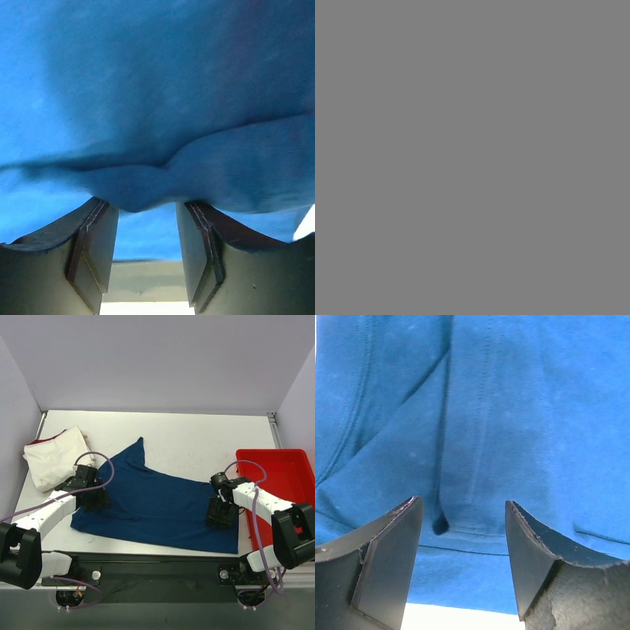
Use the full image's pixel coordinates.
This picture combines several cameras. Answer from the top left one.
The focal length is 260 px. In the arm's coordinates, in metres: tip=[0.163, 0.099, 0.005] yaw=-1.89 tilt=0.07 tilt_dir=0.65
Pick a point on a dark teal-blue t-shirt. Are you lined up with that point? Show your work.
Dark teal-blue t-shirt: pixel (136, 131)
Where the gripper would land: (142, 189)
Gap right in the image ≈ -0.002 m
Gap up in the image ≈ 0.047 m
Image right, in the arm's axes = (cos(yaw), sin(yaw)) = (cos(-1.89), sin(-1.89)) = (-0.314, -0.949)
Image up, in the arm's axes = (-sin(yaw), cos(yaw)) = (0.949, -0.314)
Move = gap right × image right + gap up × image up = -0.002 × (-0.314, -0.949) + 0.047 × (0.949, -0.314) = (0.045, -0.013) m
Target = tip + move = (0.163, 0.099) + (0.045, -0.013) = (0.208, 0.086) m
Distance to move = √(0.045² + (-0.013)²) = 0.047 m
Lined up (within 0.02 m)? 0.047 ≥ 0.02, so no
